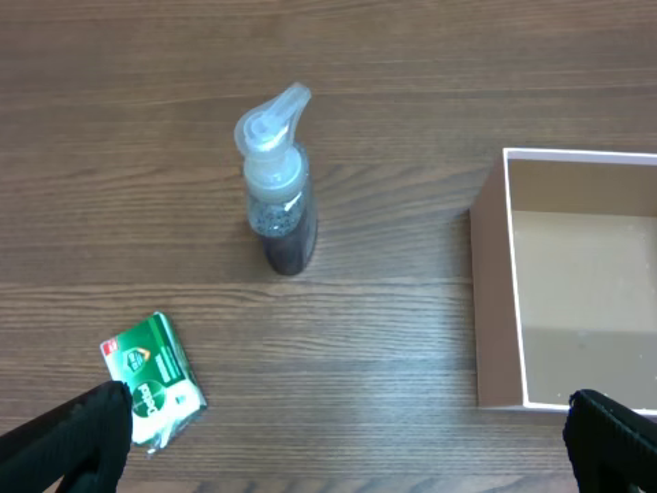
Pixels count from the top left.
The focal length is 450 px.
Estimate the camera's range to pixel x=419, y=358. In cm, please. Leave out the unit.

37.5

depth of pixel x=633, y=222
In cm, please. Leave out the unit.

41.1

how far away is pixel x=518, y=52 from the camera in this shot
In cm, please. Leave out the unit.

49.3

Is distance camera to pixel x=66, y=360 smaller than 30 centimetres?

no

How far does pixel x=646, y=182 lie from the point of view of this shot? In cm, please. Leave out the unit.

35.5

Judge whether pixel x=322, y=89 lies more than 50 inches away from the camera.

no

